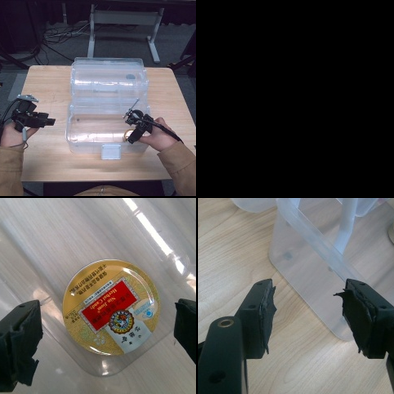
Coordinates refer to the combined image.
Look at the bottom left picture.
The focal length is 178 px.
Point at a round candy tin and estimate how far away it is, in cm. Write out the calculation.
Pixel: (110, 307)
Opposite edges: (63, 307), (158, 307)
Apparent span = 158 − 63 = 95 px
True span ≈ 6.8 cm
Distance from the camera = focal length × true span ÷ apparent span = 178 × 6.8 ÷ 95 = 12.7 cm
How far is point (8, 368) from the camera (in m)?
0.06
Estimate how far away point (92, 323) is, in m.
0.13
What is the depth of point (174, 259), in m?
0.15
